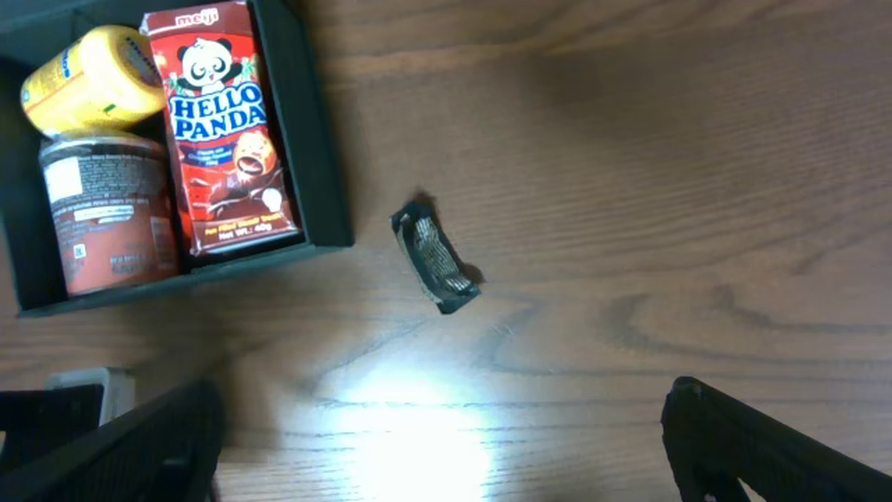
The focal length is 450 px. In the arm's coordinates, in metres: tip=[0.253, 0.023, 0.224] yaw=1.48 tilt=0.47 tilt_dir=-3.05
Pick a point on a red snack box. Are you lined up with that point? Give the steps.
Red snack box: at (225, 155)
Where the gripper would land: (473, 309)
Error right in the picture ≈ -0.139 m
Error up in the picture ≈ 0.093 m
Picture right, in the arm's axes = (cos(yaw), sin(yaw)) = (cos(1.48), sin(1.48)) = (0.091, 0.996)
Picture up, in the arm's axes = (-sin(yaw), cos(yaw)) = (-0.996, 0.091)
Move = error right · picture right + error up · picture up = -0.139 · (0.091, 0.996) + 0.093 · (-0.996, 0.091) = (-0.105, -0.130) m
New position = tip + move = (0.253, 0.023) + (-0.105, -0.130) = (0.148, -0.107) m
Length of the move = √((-0.105)² + (-0.130)²) = 0.167 m
Lined up (within 0.02 m)? 0.167 ≥ 0.02, so no
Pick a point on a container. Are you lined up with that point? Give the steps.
Container: at (94, 89)
Where the gripper would land: (473, 309)
Error right in the picture ≈ -0.240 m
Error up in the picture ≈ 0.141 m
Picture right, in the arm's axes = (cos(yaw), sin(yaw)) = (cos(1.48), sin(1.48)) = (0.091, 0.996)
Picture up, in the arm's axes = (-sin(yaw), cos(yaw)) = (-0.996, 0.091)
Move = error right · picture right + error up · picture up = -0.240 · (0.091, 0.996) + 0.141 · (-0.996, 0.091) = (-0.162, -0.226) m
New position = tip + move = (0.253, 0.023) + (-0.162, -0.226) = (0.091, -0.203) m
Length of the move = √((-0.162)² + (-0.226)²) = 0.278 m
Lined up (within 0.02 m)? 0.278 ≥ 0.02, so no
